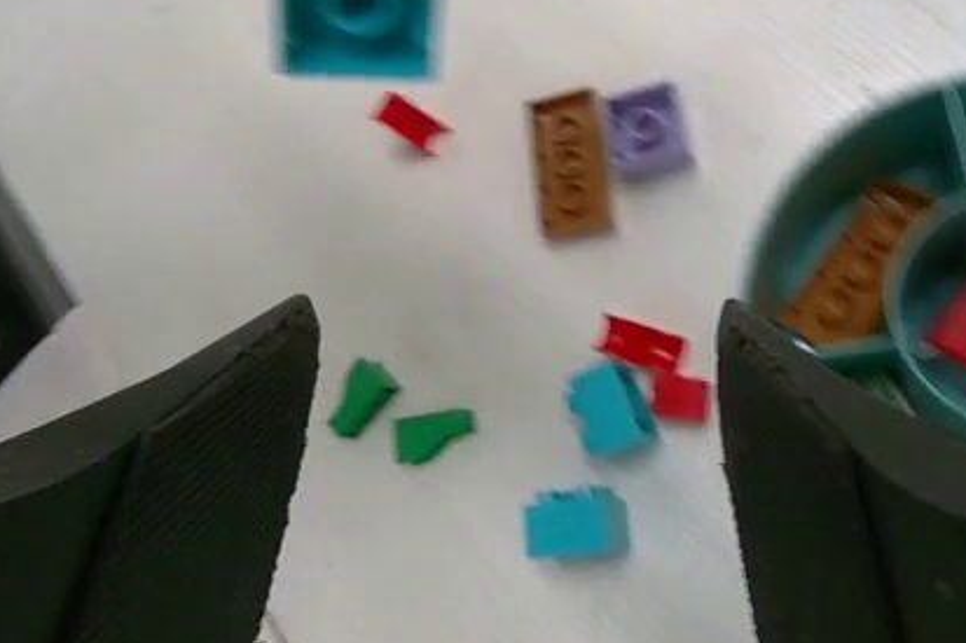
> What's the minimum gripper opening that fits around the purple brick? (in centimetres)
Looks like 3.2 centimeters.
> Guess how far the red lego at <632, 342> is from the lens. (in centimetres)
The camera is 37.0 centimeters from the red lego at <632, 342>.
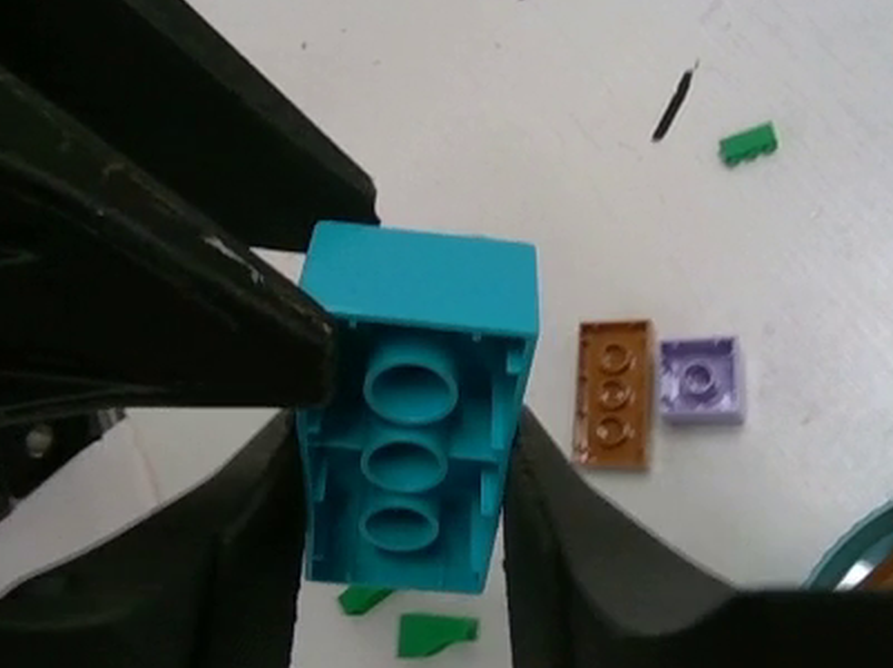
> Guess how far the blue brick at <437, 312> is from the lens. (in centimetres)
The camera is 11.2 centimeters from the blue brick at <437, 312>.
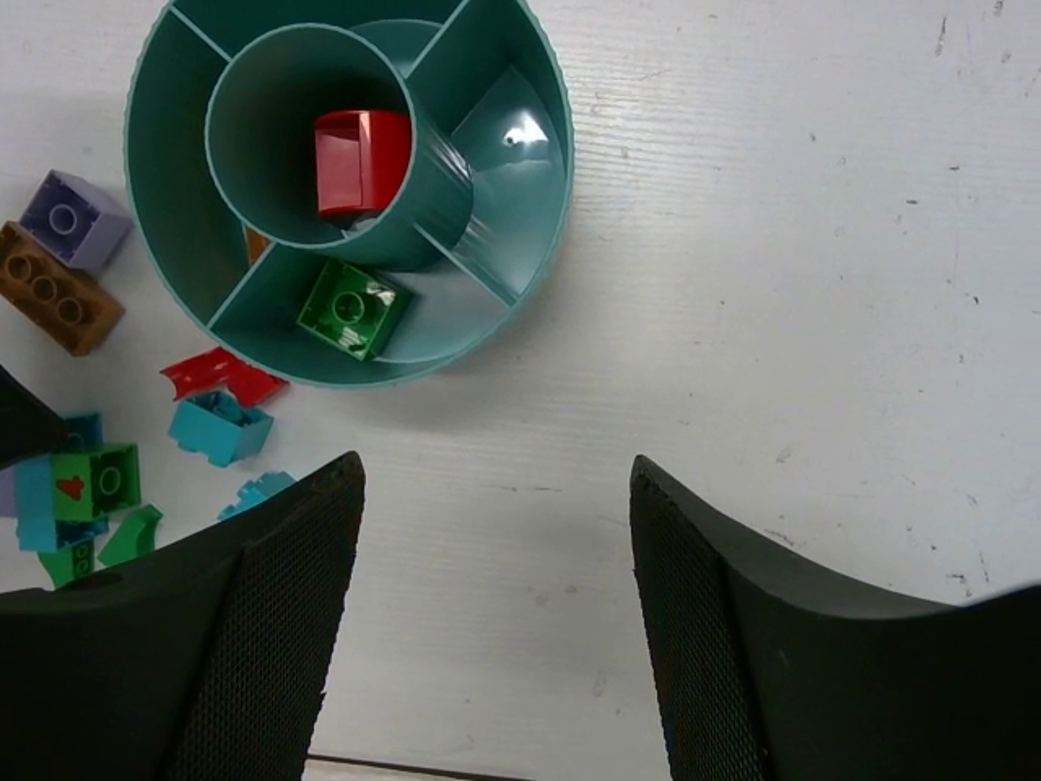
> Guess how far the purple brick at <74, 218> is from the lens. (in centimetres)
The camera is 29.9 centimeters from the purple brick at <74, 218>.
